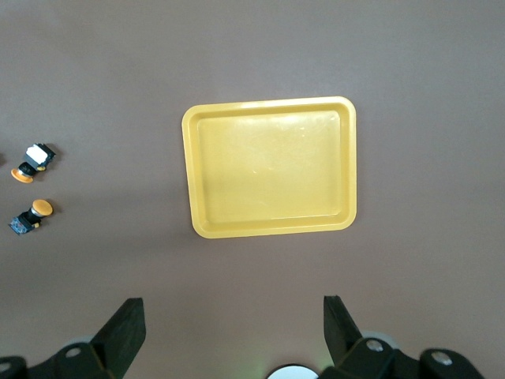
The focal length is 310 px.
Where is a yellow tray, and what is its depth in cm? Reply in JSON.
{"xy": [271, 167], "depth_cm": 62.6}
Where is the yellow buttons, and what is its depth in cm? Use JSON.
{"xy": [32, 163], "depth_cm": 59.0}
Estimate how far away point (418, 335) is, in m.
0.70
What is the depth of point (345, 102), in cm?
58.4
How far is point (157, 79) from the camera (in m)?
0.59
